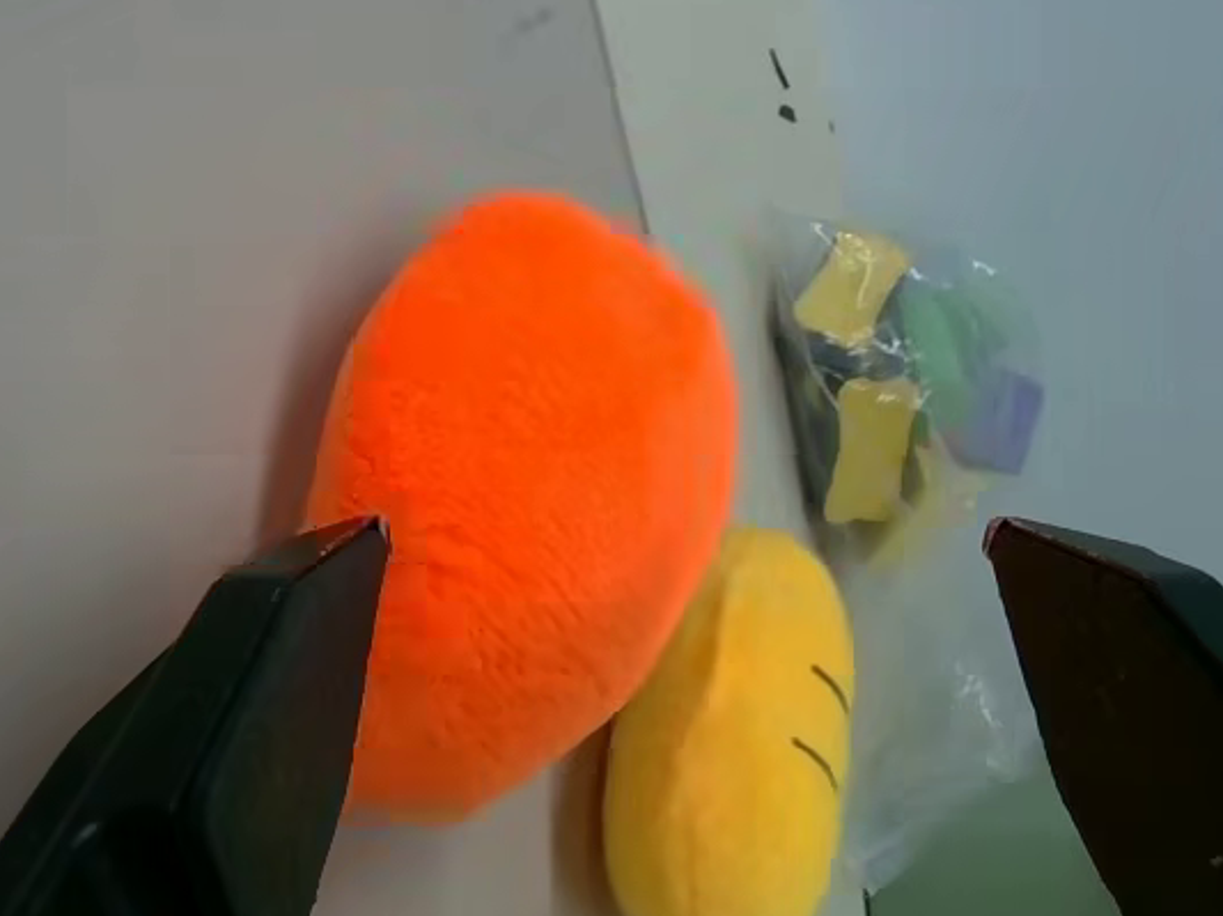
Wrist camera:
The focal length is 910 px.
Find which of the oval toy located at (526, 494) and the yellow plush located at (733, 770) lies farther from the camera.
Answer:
The yellow plush
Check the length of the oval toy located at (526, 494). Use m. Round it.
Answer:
0.09 meters
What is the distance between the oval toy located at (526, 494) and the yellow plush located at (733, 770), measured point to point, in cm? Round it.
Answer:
9 centimeters
